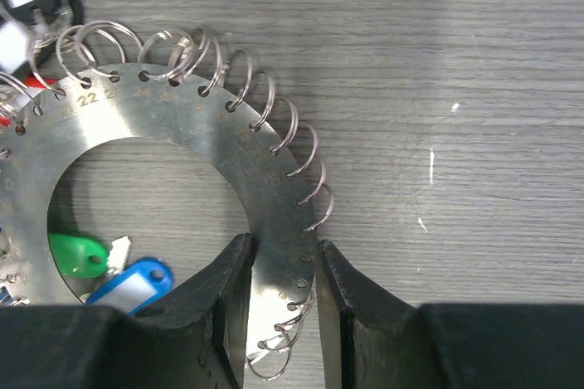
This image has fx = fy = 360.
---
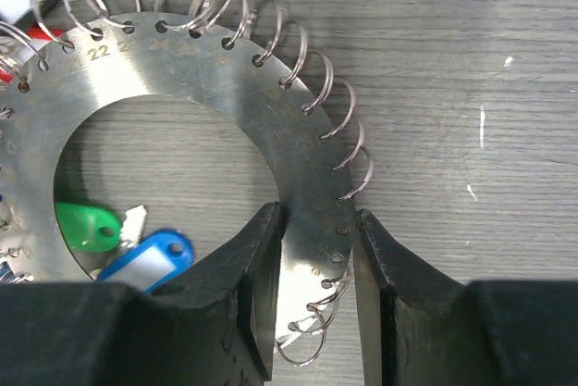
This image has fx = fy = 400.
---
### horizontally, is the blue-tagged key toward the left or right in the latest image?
Left.

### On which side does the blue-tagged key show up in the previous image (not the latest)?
Left.

